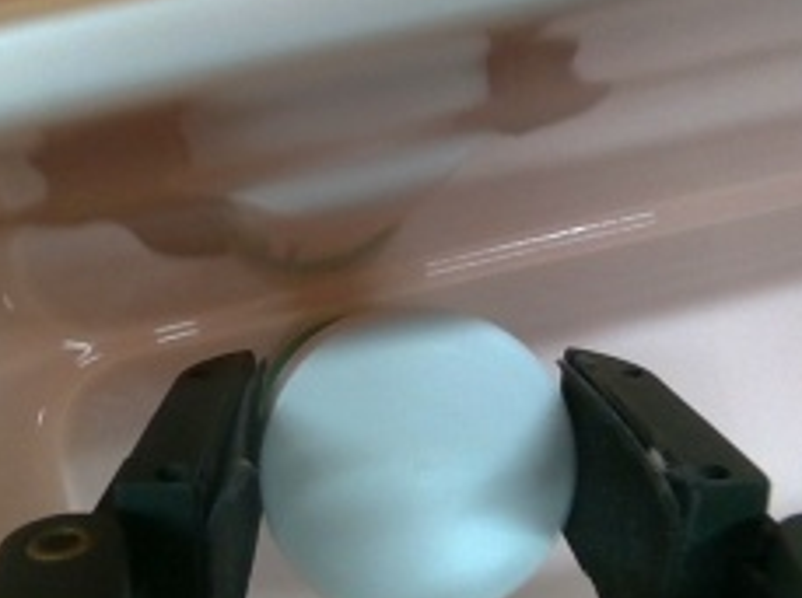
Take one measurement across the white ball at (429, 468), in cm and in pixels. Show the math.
True size ≈ 3.8 cm
Opposite edges: (260, 468), (572, 468)
Size in the image = 572 - 260 = 312 px
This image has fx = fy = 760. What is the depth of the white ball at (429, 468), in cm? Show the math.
Depth = focal length · true size / size in the image = 760 · 3.8 / 312 = 9.3 cm
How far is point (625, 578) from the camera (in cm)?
8.3
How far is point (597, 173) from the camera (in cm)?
14.7
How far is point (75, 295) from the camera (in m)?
0.14
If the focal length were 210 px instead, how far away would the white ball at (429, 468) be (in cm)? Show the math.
Depth = focal length · true size / size in the image = 210 · 3.8 / 312 = 2.6 cm
